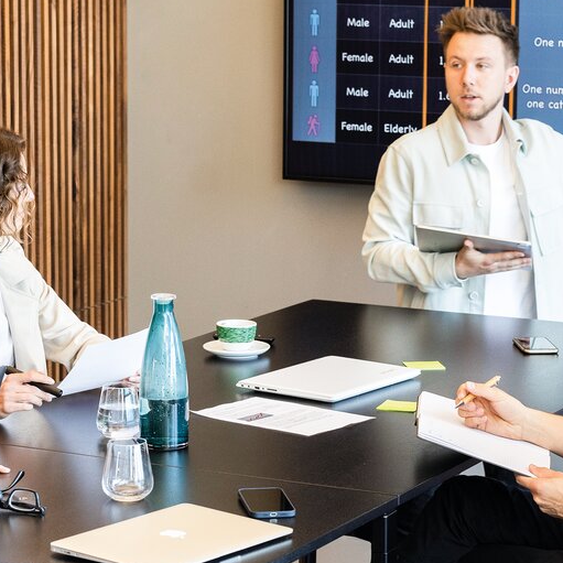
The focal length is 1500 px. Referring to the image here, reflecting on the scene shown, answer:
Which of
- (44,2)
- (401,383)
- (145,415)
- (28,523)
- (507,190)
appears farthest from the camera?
(44,2)

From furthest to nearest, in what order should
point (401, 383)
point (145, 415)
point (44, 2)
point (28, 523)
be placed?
point (44, 2) > point (401, 383) > point (145, 415) > point (28, 523)

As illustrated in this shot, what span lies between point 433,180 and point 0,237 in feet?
5.33

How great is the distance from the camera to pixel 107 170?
20.4ft

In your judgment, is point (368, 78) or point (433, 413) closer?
point (433, 413)

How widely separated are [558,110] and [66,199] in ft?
6.34

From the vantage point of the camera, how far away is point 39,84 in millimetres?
5698

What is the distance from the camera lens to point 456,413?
10.5ft

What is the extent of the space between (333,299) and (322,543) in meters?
3.59

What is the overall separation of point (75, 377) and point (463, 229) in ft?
5.83

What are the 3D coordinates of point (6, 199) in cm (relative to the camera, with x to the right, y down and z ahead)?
(-68, -20, 368)

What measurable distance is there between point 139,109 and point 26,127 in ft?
2.46

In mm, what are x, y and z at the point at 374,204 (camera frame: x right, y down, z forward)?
(304, -253, 4943)

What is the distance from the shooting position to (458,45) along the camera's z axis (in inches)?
185

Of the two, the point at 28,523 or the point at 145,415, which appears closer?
the point at 28,523

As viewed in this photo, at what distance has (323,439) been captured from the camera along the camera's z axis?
3.15m

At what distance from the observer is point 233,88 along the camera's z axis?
240 inches

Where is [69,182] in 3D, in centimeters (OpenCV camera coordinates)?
(-84, -39, 596)

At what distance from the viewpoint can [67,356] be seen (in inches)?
162

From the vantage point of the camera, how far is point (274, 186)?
19.9ft

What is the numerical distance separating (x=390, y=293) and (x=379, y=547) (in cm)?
311

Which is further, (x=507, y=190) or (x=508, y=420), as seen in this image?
(x=507, y=190)

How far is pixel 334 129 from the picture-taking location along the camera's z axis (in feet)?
19.2
